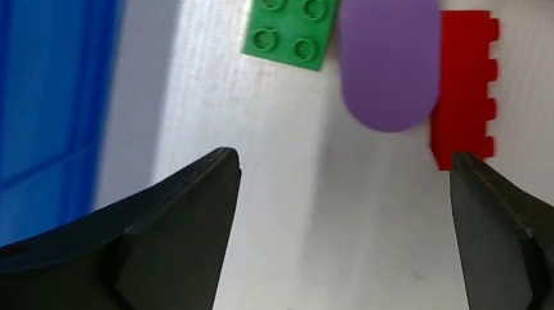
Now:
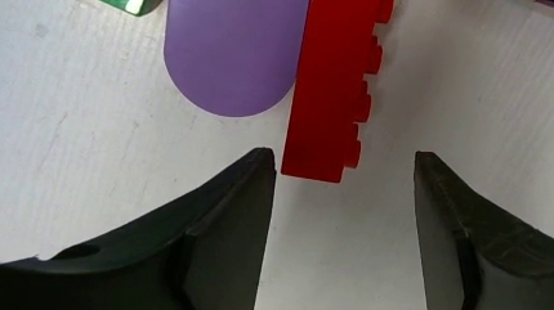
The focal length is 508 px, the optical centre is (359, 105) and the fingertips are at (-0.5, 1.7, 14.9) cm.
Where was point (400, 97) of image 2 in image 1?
[514, 98]
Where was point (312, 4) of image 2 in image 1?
[442, 37]
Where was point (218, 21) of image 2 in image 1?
[377, 62]
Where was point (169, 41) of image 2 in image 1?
[345, 83]
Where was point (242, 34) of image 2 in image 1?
[396, 67]
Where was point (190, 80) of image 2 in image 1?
[363, 108]
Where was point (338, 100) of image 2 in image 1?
[475, 103]
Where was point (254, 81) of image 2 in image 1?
[409, 101]
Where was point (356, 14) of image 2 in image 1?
[474, 38]
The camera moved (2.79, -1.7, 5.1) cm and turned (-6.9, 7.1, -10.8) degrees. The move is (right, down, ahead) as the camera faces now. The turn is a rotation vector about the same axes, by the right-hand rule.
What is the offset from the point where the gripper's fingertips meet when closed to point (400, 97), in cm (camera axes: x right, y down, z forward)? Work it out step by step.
Same point in image 1: (514, 98)
Lens distortion: small
With the camera's turn undone = (514, 98) rotated by (6.9, -7.1, 10.8) degrees = (453, 61)
Shift in x = 453 - 400 = 53 px
Pixels from centre = 453 - 359 = 94 px
Depth = (focal length * move right - pixels from centre * move ahead) / shift = (508 * 2.79 - 94 * 5.1) / 53 = (1417.32 - 479.4) / 53 = 937.92 / 53 = 17.7 cm
Right of the camera = (x - centre x) * depth / focal length = (400 - 359) * 17.7 / 508 = 1.4 cm
Down from the camera = (y - centre y) * depth / focal length = (97 - 105) * 17.7 / 508 = -0.3 cm
From the fingertips = (right, down, depth) - fingertips = (1.4, -0.3, 17.7) - (-0.5, 1.7, 14.9) = (1.9, -2.0, 2.8) cm
If I closed now, would that point be between the fingertips? no
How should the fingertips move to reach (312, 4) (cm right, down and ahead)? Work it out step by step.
Same point in image 1: (442, 37)
Lens distortion: small
With the camera's turn undone = (442, 37) rotated by (6.9, -7.1, 10.8) degrees = (397, -14)
Shift in x = 397 - 312 = 85 px
Pixels from centre = 397 - 359 = 38 px
Depth = (focal length * move right - pixels from centre * move ahead) / shift = (508 * 2.79 - 38 * 5.1) / 85 = (1417.32 - 193.8) / 85 = 1223.52 / 85 = 14.4 cm
Right of the camera = (x - centre x) * depth / focal length = (312 - 359) * 14.4 / 508 = -1.3 cm
Down from the camera = (y - centre y) * depth / focal length = (4 - 105) * 14.4 / 508 = -2.9 cm
From the fingertips = (right, down, depth) - fingertips = (-1.3, -2.9, 14.4) - (-0.5, 1.7, 14.9) = (-0.8, -4.6, -0.5) cm
If I closed now, would that point be between the fingertips? no
